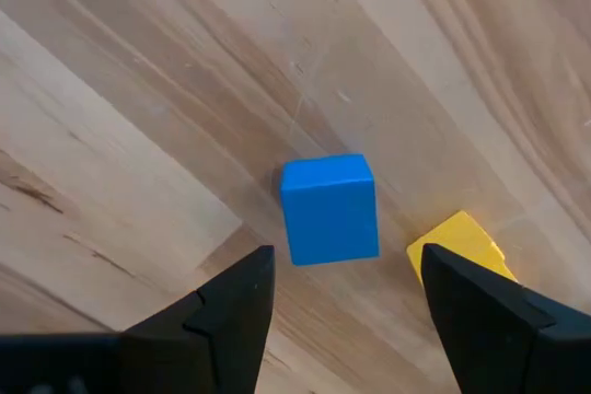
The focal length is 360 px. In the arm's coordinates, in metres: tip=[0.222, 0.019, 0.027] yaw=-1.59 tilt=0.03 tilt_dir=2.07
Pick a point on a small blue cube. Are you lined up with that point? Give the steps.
Small blue cube: at (329, 208)
Going straight down, the gripper lands at: (350, 239)
Gap right in the image: about -0.007 m
Gap up in the image: about 0.012 m
Image right, in the arm's axes = (cos(yaw), sin(yaw)) = (cos(-1.59), sin(-1.59)) = (-0.019, -1.000)
Image up, in the arm's axes = (-sin(yaw), cos(yaw)) = (1.000, -0.019)
Move = gap right * image right + gap up * image up = -0.007 * (-0.019, -1.000) + 0.012 * (1.000, -0.019) = (0.012, 0.007) m
Goal = tip + move = (0.222, 0.019) + (0.012, 0.007) = (0.234, 0.026) m
Distance to move = sqrt(0.012^2 + 0.007^2) = 0.014 m
Lined up (within 0.02 m)? 0.014 < 0.02, so yes
